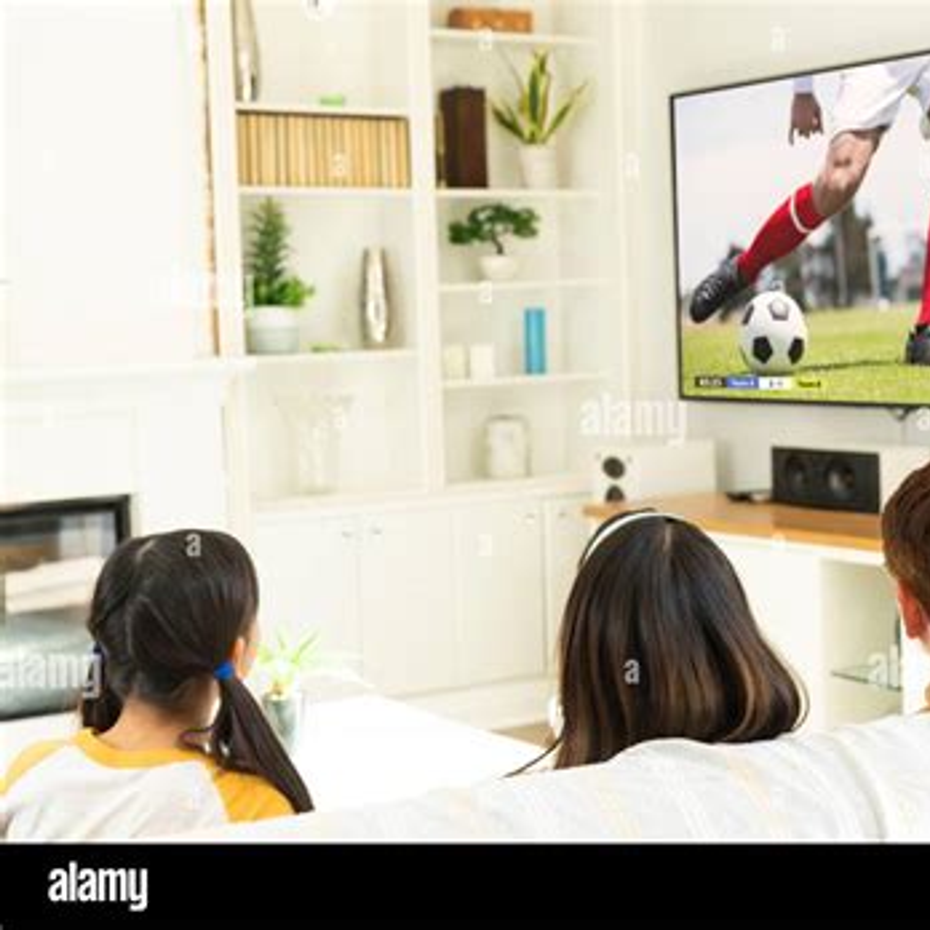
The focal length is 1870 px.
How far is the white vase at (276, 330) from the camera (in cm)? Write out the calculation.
Opposite edges: (245, 331), (300, 331)
Real size: about 17.0 cm
Apparent size = 300 - 245 = 55 px
Distance = focal length * real size / apparent size = 1870 * 17.0 / 55 = 578.0 cm
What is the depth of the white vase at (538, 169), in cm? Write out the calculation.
Opposite edges: (538, 144), (538, 190)
Real size: about 15.7 cm
Apparent size = 190 - 144 = 46 px
Distance = focal length * real size / apparent size = 1870 * 15.7 / 46 = 638.2 cm
